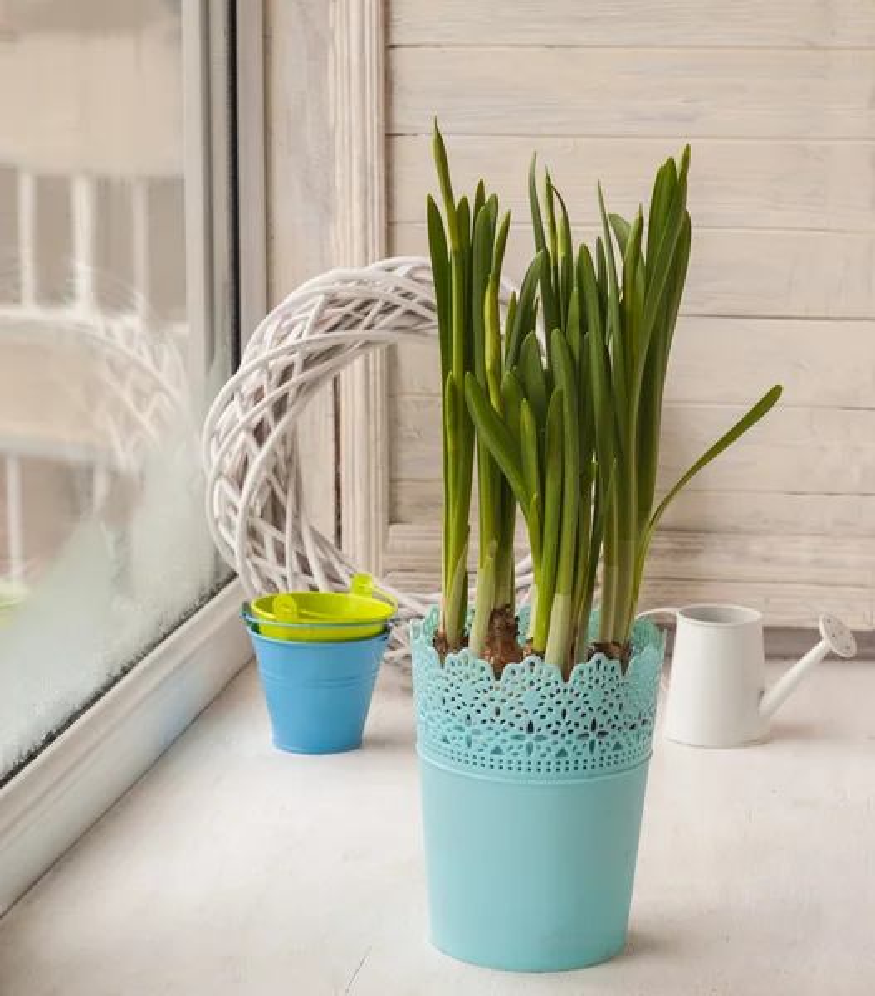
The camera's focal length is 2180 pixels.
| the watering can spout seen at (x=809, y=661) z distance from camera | 147.9 cm |
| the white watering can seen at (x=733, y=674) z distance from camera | 147.0 cm |
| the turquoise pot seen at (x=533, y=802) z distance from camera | 113.4 cm |
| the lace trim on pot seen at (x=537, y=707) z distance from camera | 113.0 cm |
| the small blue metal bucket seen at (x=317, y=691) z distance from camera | 145.2 cm |
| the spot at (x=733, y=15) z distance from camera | 166.7 cm |
